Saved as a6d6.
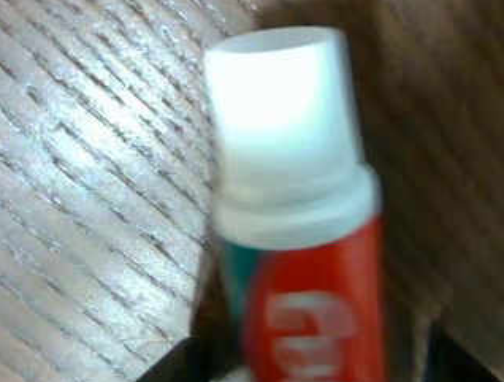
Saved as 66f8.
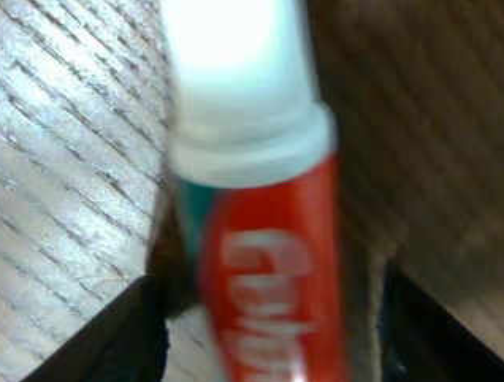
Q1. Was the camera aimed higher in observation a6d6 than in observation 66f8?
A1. yes

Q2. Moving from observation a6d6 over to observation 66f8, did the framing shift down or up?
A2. down

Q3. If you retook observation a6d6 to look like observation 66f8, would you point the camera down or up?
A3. down

